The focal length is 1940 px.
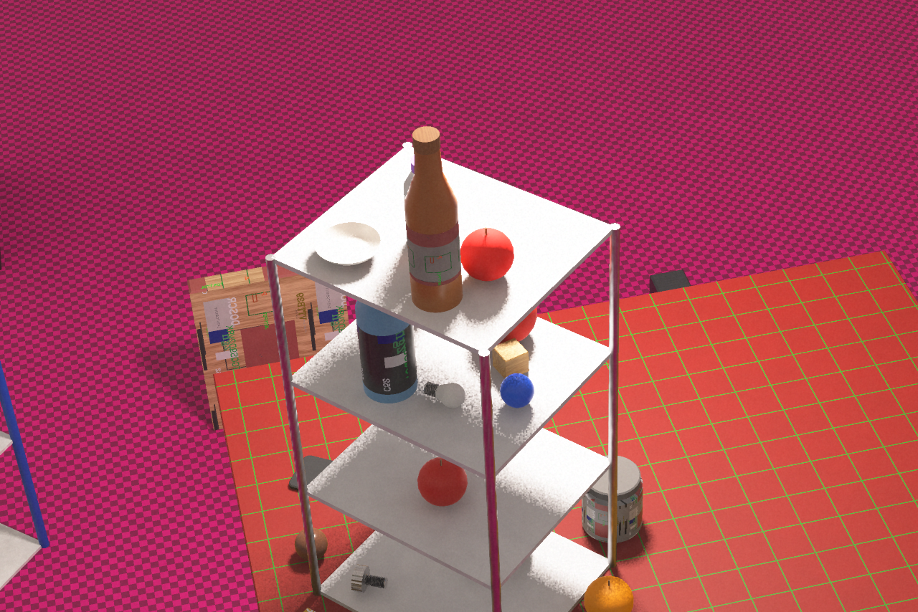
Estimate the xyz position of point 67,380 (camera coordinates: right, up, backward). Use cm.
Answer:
(-88.8, -17.0, -439.0)

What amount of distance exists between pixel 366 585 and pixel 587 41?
293.4cm

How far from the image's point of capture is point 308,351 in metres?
4.16

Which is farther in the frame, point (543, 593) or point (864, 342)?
point (864, 342)

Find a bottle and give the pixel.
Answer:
(386,355)

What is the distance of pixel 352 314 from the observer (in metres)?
4.52

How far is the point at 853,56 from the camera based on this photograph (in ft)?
17.22

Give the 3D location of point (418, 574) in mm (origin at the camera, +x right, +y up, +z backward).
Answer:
(-57, -379, -2730)

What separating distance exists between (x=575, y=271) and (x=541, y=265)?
2.32 m

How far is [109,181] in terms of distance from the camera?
4966 millimetres

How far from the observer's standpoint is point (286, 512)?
2.84 metres

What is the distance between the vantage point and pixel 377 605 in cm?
268.9

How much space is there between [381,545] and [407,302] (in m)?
0.63

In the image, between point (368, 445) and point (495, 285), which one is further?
point (368, 445)

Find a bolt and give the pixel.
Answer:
(366,579)

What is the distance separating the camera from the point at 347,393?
2433 millimetres

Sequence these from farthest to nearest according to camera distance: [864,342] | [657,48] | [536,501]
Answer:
[657,48]
[864,342]
[536,501]

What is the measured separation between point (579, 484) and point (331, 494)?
330 mm

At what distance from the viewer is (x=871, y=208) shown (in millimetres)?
4736
